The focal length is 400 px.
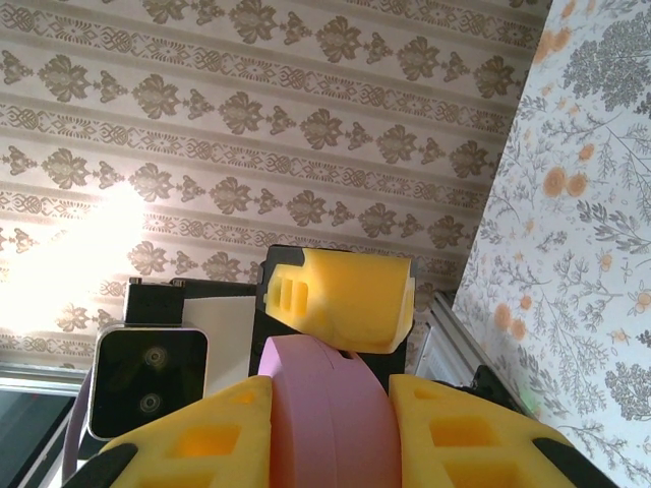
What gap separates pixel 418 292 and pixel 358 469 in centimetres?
75.3

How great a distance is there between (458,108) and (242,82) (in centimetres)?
36.8

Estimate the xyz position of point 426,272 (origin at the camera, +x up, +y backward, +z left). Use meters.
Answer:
(-0.058, -0.790, -0.195)

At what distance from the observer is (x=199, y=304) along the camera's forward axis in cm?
18.0

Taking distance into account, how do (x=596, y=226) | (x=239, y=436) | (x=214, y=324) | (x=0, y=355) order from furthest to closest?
(x=0, y=355) > (x=596, y=226) > (x=214, y=324) > (x=239, y=436)

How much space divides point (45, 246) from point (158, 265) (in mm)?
194

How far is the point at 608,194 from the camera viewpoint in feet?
1.397

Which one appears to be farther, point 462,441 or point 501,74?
point 501,74

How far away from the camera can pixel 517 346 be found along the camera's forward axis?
0.537m

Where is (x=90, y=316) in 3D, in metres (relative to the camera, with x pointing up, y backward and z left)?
(-0.140, -0.754, 0.457)

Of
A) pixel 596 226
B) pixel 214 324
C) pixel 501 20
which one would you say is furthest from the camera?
pixel 501 20

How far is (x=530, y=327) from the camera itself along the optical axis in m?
0.517

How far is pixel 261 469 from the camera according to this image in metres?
0.062

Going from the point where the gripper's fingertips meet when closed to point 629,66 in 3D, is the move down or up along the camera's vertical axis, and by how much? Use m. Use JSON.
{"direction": "up", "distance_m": 0.227}

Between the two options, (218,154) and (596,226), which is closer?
(596,226)

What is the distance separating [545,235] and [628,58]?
0.214 m

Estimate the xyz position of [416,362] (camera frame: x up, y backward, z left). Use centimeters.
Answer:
(-25.3, -84.6, -18.8)

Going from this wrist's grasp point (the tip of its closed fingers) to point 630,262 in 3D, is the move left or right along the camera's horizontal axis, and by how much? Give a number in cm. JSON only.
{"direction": "right", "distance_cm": 29.8}

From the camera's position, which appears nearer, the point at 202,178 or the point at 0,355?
the point at 202,178

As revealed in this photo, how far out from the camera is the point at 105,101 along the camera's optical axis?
626 millimetres

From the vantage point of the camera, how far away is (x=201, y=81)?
24.87 inches

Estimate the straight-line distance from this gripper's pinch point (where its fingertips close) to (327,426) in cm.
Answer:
1.7

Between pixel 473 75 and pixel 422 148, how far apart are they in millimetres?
145

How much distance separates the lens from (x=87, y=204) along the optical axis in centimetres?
67.9

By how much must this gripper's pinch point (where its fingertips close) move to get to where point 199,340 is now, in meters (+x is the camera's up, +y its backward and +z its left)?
(-0.006, -0.078, 0.057)

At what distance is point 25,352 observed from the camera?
0.765 m

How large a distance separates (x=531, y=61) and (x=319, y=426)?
0.768 metres
